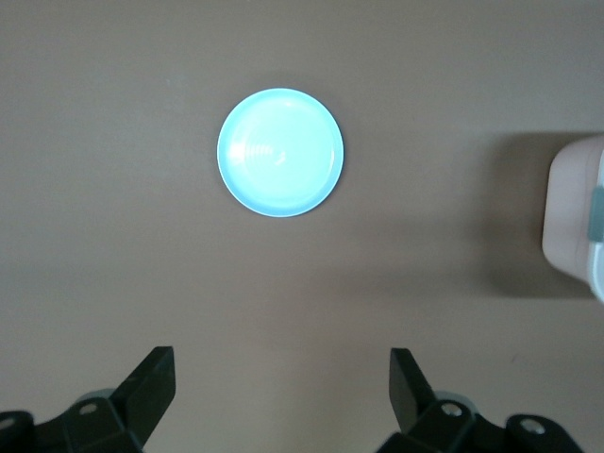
Distance of the spot at pixel [371, 404] relative to the spot at pixel [126, 363]?
A. 49 inches B. 28 inches C. 16 inches D. 9 inches
-> C
Estimate how far the spot at pixel [546, 313] lies from the spot at pixel [32, 387] in the physical scene.
A. 34 inches B. 72 inches C. 16 inches D. 153 inches
-> A
When you look at this photo, can you tell me which of the two, the spot at pixel [406, 30] or the spot at pixel [32, 387], is positioned farther away from the camera that took it?
A. the spot at pixel [32, 387] B. the spot at pixel [406, 30]
-> A
Report the point-to-point distance between the spot at pixel [9, 258] and the spot at pixel [406, 30].
A. 28 inches B. 43 inches C. 18 inches
-> A
Can you tell how far the spot at pixel [546, 313] is from the camera?
A. 84 inches B. 23 inches C. 44 inches
-> B
Looking at this photo, what's the depth of the spot at pixel [371, 404]?
A. 24 inches B. 11 inches C. 17 inches D. 8 inches
-> A
